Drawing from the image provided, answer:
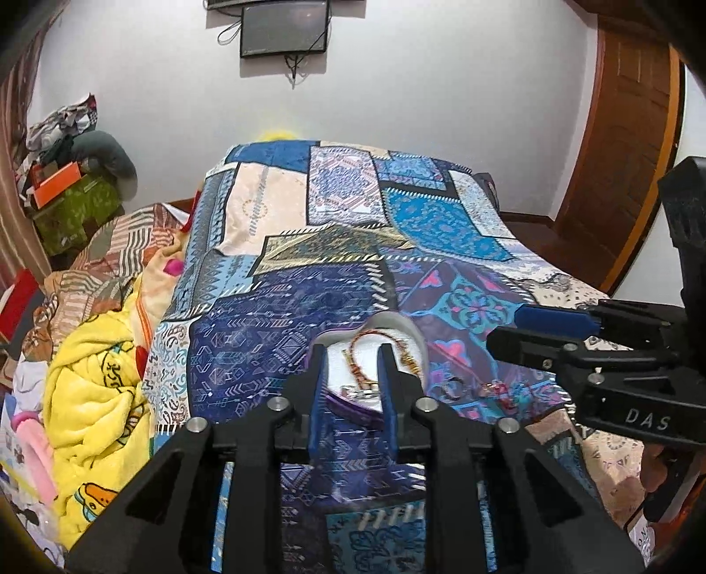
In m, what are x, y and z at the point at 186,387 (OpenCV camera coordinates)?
(-0.159, 0.097, 0.209)

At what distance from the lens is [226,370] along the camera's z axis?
21.3cm

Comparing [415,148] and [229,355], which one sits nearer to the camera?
[229,355]

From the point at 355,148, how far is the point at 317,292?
0.588 meters

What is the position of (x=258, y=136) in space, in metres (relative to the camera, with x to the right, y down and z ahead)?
(-0.481, -0.747, 1.161)

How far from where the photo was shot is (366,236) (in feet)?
1.384

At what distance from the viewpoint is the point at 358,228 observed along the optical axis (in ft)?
1.590

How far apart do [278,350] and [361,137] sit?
1334 mm

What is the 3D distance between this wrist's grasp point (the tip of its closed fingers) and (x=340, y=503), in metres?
0.115

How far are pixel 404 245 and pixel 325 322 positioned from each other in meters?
0.200

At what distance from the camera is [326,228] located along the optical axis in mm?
481

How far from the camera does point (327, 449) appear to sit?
17.4cm

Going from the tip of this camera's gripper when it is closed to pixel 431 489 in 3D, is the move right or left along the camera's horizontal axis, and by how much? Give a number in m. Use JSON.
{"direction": "right", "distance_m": 0.018}

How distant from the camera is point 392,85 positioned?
3.569 feet

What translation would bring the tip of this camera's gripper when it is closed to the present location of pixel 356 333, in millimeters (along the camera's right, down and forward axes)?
(2, 5, 93)

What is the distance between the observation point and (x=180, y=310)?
11.80 inches

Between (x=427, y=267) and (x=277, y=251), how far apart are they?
0.759 feet

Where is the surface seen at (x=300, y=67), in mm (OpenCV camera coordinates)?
(-255, -1022, 960)

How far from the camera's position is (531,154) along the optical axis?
143.3cm

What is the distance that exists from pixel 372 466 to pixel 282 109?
140.3 cm

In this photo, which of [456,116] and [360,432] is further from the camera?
[456,116]

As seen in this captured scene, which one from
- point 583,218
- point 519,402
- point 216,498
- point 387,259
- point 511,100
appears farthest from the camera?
point 583,218

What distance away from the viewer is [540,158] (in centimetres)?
145.8

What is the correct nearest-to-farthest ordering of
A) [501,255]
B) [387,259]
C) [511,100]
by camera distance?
[387,259] < [501,255] < [511,100]

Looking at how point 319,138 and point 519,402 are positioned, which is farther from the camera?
point 319,138

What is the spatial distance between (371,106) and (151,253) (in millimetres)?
1181

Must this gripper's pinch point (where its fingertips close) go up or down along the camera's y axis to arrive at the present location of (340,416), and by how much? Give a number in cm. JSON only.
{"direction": "down", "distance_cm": 6.9}
